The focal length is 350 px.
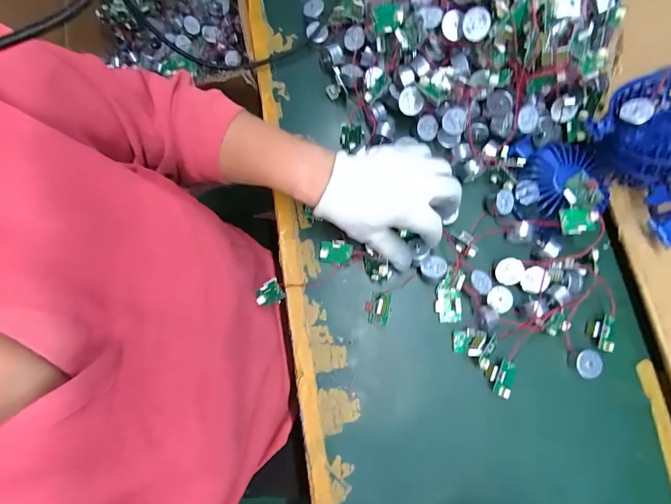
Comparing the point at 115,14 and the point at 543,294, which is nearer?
the point at 543,294

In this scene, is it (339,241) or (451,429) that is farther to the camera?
(451,429)

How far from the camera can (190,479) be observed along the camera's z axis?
0.224 meters

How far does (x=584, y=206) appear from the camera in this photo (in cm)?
31.2

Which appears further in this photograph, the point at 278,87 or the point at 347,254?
the point at 278,87

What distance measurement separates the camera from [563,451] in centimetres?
32.9

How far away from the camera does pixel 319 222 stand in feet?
1.144

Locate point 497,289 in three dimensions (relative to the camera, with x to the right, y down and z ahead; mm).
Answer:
(150, 35, 325)

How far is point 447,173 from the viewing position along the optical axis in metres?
0.291

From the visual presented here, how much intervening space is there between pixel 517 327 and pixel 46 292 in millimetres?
339

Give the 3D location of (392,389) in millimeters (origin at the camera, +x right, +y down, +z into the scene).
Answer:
(65, 155, 398)

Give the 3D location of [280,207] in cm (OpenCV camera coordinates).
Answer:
(-5.5, -4.4, 34.7)

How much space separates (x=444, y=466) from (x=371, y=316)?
18.0 centimetres

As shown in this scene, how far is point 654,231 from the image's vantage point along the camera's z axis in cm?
32.2

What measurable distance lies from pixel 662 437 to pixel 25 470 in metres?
0.469

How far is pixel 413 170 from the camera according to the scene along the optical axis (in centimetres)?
29.3

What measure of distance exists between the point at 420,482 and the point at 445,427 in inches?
2.34

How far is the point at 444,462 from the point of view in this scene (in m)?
0.362

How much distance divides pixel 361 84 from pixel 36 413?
1.171ft

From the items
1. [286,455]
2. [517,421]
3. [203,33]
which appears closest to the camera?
[517,421]

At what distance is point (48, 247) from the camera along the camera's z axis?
0.176 m

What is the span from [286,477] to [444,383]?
0.274 metres

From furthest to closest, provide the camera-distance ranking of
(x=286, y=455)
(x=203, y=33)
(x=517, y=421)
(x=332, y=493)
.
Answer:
(x=203, y=33) > (x=286, y=455) > (x=517, y=421) > (x=332, y=493)
